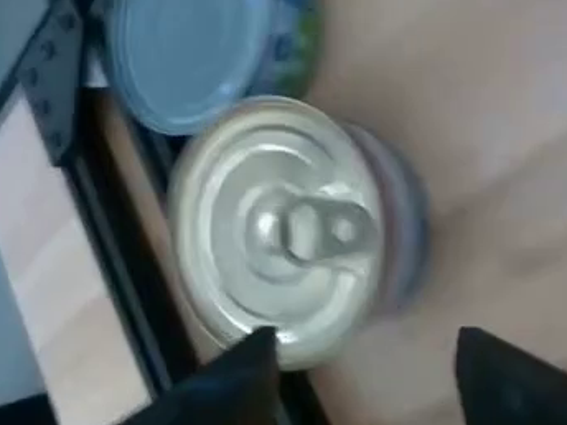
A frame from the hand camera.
**Question:** Relative to my gripper, is the gold pull-tab tin located at (x=272, y=226) on the left or the right? Answer in JSON.
**Answer:** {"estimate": "left"}

**Question:** Please estimate how far the grey-lidded tin located at (x=190, y=38) lies ahead of the gripper tips along its pointing axis. Measure in cm. Answer in JSON.
**Answer:** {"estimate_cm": 11.9}

**Question:** Would the gold pull-tab tin located at (x=272, y=226) remain out ahead of the end effector after it moves 5 centimeters forward? Answer in JSON.
**Answer:** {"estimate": true}

**Question:** need to line up on the grey-lidded tin located at (x=190, y=38), how much each way
Measure in cm. Answer in JSON. Positive means right and up.
**Answer:** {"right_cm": -5.3, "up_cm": 6.4}

